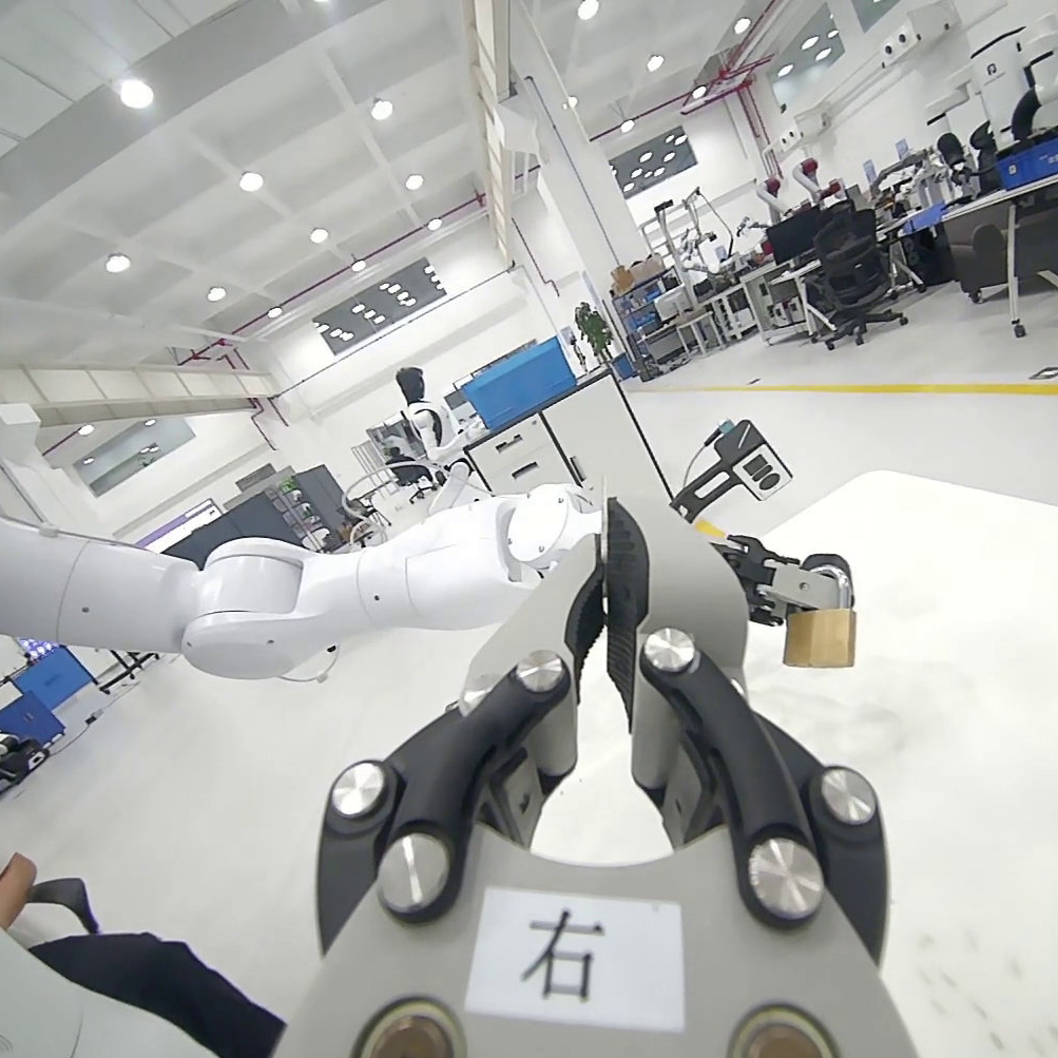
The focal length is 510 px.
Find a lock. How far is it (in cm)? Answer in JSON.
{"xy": [821, 635], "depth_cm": 30.4}
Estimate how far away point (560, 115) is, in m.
5.026
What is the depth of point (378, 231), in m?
6.188
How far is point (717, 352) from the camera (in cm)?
698.1
